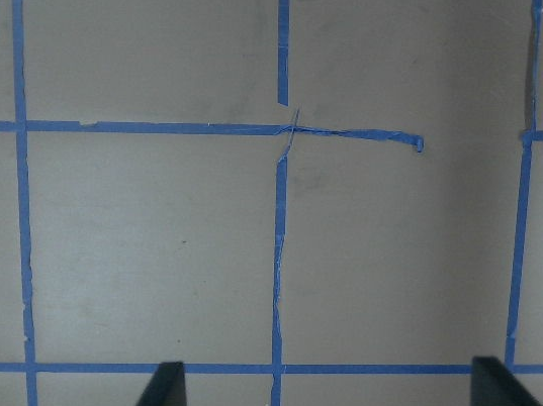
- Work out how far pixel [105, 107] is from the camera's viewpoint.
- 0.439 meters
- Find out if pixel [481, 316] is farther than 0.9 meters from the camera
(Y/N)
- N
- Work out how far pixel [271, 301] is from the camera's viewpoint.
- 0.461 meters
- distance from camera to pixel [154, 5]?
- 0.427 meters
